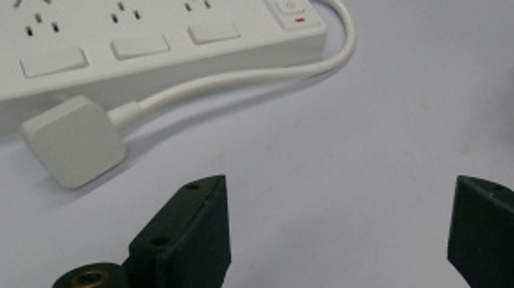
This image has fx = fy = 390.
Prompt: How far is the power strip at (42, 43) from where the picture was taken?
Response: That's 206 mm.

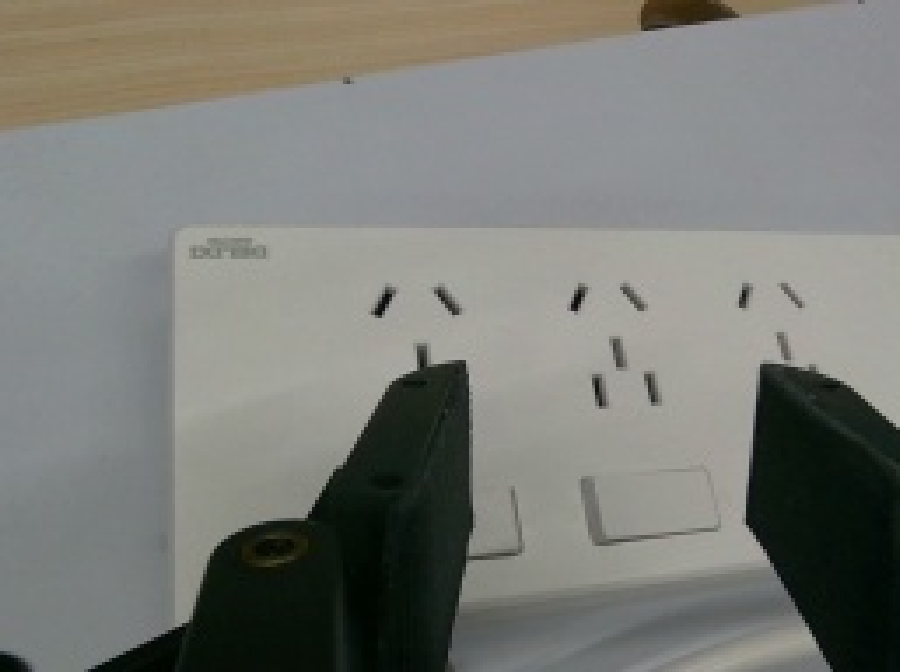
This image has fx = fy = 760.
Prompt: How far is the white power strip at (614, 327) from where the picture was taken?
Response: That's 175 mm.

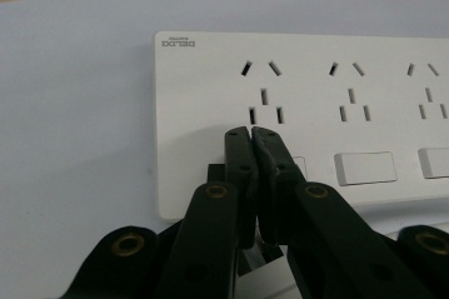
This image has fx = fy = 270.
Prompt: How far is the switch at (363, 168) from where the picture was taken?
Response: That's 121 mm.

